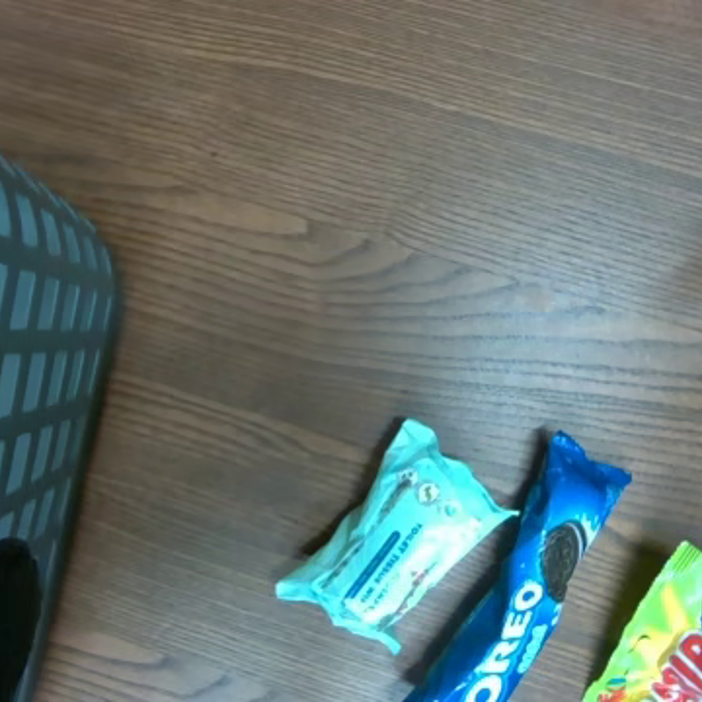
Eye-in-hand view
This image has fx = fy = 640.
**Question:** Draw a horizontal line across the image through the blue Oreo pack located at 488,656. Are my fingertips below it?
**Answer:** No

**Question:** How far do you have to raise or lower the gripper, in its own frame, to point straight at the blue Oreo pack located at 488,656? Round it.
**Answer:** Down by 22 centimeters

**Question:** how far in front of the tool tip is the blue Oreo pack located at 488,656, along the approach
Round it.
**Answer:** 16 centimeters

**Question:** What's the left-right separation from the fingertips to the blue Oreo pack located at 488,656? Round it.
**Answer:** Right by 7 centimeters

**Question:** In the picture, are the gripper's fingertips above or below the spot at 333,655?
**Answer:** Above

